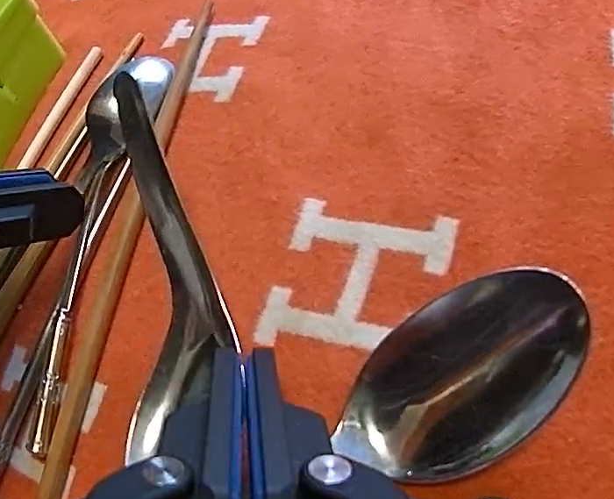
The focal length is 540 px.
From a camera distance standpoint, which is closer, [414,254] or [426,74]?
[414,254]

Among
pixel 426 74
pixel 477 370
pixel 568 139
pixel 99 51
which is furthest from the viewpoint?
pixel 99 51

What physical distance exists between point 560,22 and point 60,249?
19.5 centimetres

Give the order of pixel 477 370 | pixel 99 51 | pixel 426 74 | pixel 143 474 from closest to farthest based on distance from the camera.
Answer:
pixel 143 474
pixel 477 370
pixel 426 74
pixel 99 51

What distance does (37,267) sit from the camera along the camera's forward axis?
17.9cm

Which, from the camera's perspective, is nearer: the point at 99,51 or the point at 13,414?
the point at 13,414

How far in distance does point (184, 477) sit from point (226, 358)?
0.038 metres

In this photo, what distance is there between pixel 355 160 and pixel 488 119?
0.042 m

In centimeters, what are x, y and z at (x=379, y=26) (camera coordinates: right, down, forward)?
(2.7, -7.8, 17.7)

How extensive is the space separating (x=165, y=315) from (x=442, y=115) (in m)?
0.103

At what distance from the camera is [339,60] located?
0.176 metres

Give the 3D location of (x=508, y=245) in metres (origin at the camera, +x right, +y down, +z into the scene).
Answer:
(0.053, 0.000, 0.135)

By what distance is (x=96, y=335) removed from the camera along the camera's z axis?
159 millimetres

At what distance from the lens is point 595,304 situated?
0.401ft

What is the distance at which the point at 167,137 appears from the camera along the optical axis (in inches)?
7.25

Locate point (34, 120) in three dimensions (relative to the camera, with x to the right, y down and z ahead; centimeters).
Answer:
(-12.4, -5.9, 21.9)

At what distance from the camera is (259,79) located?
7.22 inches

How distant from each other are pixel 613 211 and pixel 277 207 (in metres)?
0.098

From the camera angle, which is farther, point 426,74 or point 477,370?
point 426,74

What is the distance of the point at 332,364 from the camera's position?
5.39 inches

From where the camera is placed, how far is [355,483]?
0.078 m

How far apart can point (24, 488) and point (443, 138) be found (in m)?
0.172

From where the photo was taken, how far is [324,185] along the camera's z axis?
159 mm
